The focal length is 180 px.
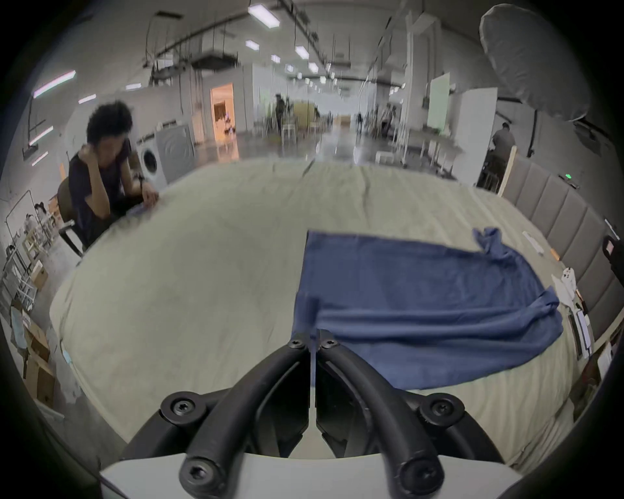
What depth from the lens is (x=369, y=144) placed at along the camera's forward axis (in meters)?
4.277

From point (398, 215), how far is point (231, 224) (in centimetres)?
42.5

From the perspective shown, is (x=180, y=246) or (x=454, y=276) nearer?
(x=454, y=276)

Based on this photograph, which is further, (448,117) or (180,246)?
(448,117)

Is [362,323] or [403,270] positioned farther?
[403,270]

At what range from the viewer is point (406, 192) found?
0.589 metres

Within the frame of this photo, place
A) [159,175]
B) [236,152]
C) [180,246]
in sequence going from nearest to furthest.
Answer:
[180,246] → [159,175] → [236,152]

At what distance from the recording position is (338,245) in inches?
13.89

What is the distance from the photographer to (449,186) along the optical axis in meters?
0.722

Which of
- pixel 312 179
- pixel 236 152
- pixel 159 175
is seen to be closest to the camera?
pixel 312 179

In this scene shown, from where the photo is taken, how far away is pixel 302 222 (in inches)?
16.27

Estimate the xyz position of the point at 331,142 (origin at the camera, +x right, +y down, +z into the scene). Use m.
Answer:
(0.508, -2.791, 4.256)

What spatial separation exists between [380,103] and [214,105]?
6026 millimetres

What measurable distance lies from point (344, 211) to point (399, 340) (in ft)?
1.088

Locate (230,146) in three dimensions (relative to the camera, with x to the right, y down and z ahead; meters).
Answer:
(-2.297, -2.907, 4.342)

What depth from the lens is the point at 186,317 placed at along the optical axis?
22.2 cm

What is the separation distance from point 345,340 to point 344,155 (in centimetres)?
358.5

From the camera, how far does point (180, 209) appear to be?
488mm

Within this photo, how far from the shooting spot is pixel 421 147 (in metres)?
3.984

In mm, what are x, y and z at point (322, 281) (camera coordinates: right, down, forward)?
(15, 49, 284)

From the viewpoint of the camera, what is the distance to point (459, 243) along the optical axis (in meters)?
0.371

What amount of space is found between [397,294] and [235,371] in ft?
0.822

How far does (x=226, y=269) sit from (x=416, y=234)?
1.360 ft
